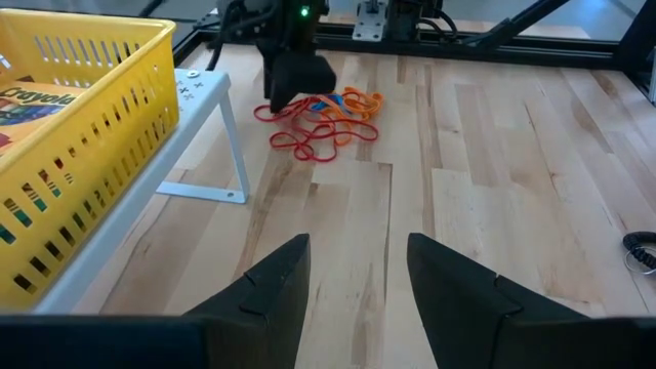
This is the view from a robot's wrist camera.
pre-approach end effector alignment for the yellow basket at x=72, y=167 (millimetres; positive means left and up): (111, 19)
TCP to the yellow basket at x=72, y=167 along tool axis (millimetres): 26
